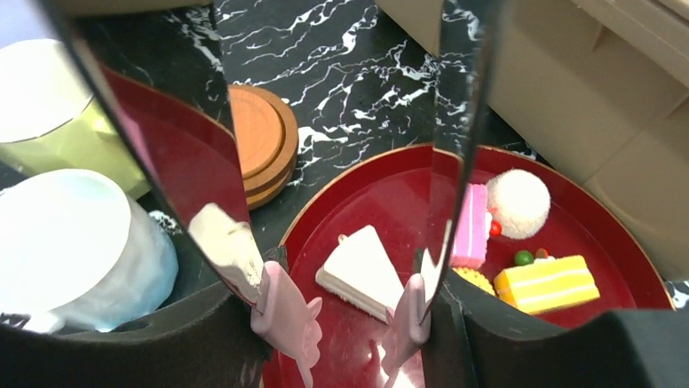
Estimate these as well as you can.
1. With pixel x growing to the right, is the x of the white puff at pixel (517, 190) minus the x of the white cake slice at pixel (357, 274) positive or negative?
Positive.
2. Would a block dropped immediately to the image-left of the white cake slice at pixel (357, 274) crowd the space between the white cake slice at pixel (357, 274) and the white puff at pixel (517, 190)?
No.
